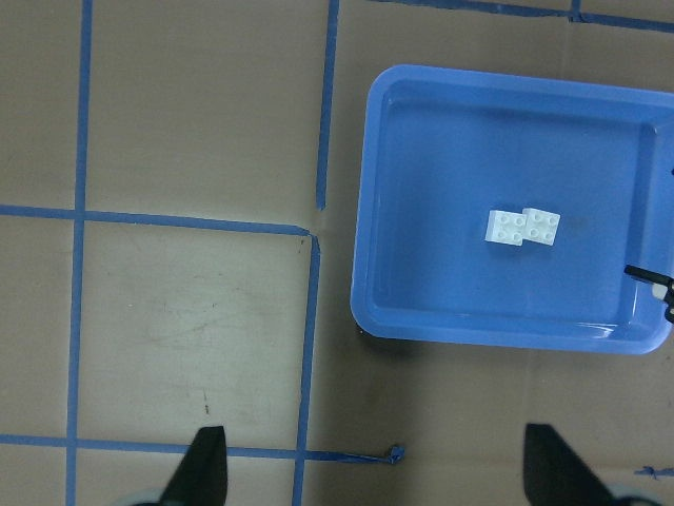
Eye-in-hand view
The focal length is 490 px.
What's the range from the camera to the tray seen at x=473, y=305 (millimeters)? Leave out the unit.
520

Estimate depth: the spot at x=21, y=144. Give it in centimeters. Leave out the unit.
48.6

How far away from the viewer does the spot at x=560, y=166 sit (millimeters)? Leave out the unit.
512

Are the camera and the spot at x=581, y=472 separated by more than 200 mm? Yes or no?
no

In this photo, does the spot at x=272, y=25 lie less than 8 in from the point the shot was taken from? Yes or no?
no

